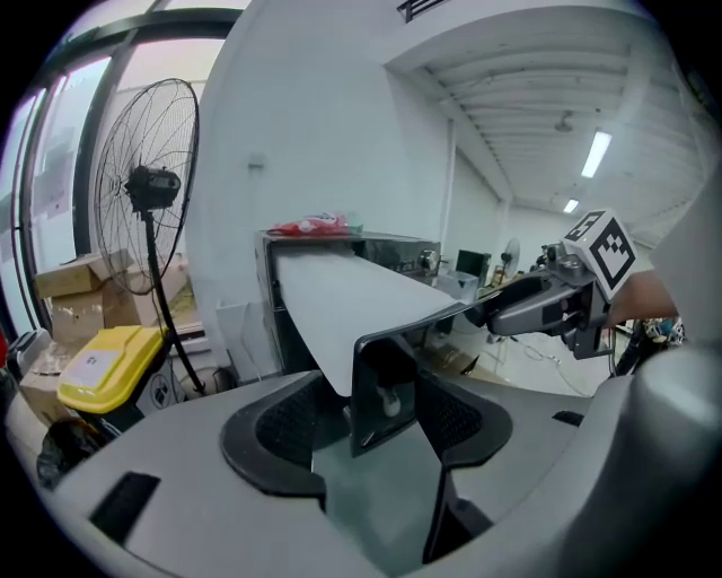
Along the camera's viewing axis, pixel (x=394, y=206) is 139 centimetres out.
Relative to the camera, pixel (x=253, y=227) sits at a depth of 81 centimetres.
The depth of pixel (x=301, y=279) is 17 centimetres.
